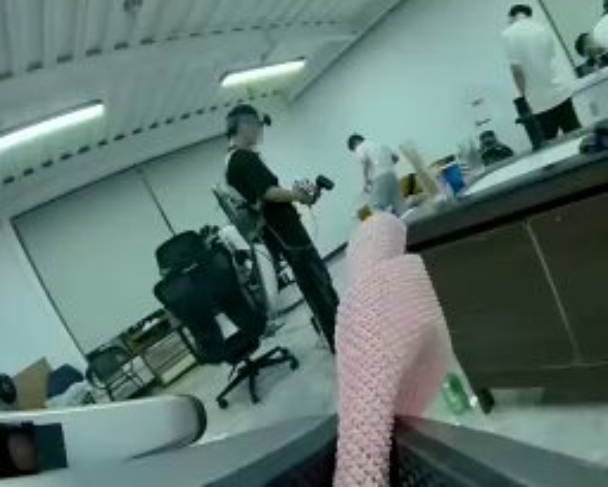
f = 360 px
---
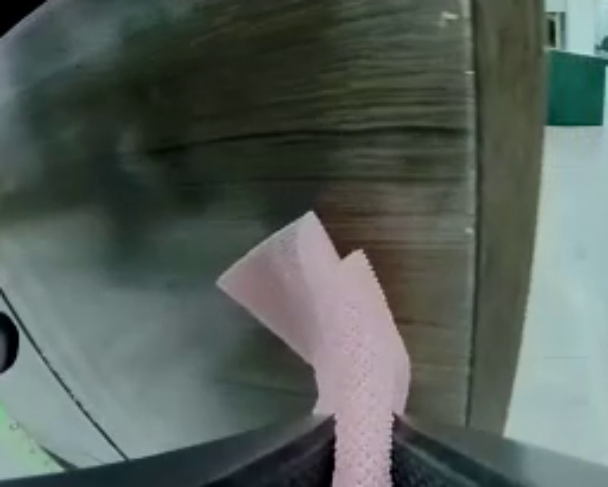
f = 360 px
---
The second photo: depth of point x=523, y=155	0.1 metres
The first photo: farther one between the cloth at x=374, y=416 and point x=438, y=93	point x=438, y=93
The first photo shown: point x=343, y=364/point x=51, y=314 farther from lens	point x=51, y=314
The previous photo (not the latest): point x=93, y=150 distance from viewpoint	4.3 metres
